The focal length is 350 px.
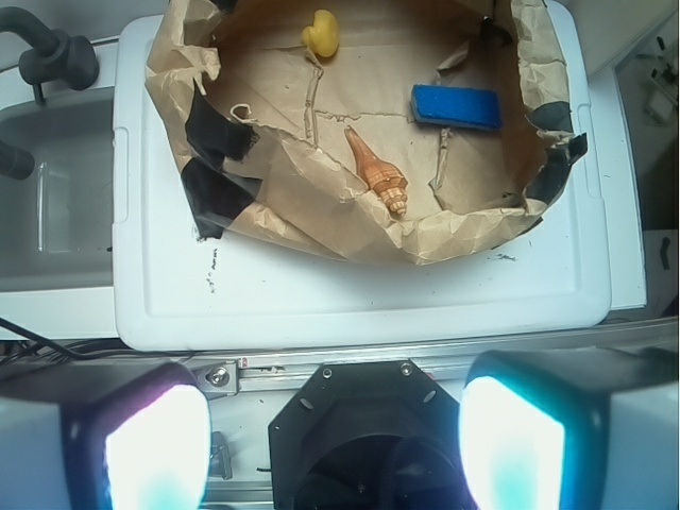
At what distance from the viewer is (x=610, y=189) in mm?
305

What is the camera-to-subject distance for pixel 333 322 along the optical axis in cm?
30.3

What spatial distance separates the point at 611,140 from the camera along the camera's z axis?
308 millimetres

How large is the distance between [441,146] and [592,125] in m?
0.16

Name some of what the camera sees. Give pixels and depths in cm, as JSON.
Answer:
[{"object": "blue sponge", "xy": [455, 106], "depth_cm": 27.6}, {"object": "yellow rubber duck", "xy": [321, 32], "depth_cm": 28.4}, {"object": "brown spiral seashell", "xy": [378, 175], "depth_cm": 27.3}]

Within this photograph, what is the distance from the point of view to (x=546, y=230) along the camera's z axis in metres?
0.30

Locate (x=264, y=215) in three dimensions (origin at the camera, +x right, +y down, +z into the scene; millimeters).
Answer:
(-41, -31, 245)

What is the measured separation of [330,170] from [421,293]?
0.16m

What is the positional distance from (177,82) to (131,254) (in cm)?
18.0

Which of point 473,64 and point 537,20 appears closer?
point 537,20

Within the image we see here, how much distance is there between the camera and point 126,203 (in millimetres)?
321

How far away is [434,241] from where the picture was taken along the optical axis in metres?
0.19

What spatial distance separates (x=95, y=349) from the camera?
336mm

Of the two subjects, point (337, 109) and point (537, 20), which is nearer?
point (537, 20)

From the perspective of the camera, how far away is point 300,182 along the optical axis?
0.19 m

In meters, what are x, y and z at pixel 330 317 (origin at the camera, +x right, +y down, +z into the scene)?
(0.007, 0.049, 0.303)

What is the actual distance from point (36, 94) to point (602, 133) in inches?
23.13

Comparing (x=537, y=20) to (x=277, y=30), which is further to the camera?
(x=277, y=30)
